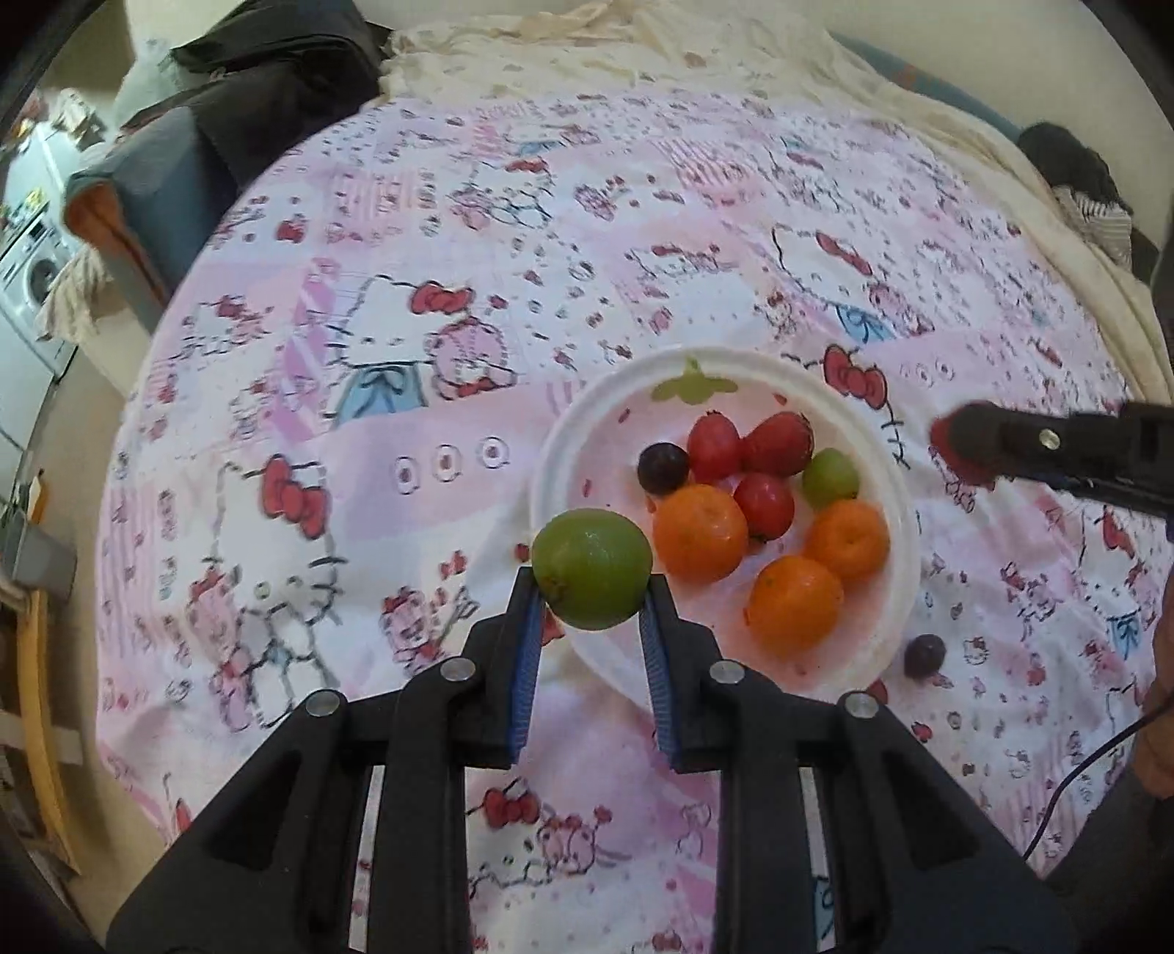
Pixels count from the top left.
camera frame is x right, y down, z forward. where is the dark grape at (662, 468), in centimeters?
=> [3.4, -0.1, 20.9]
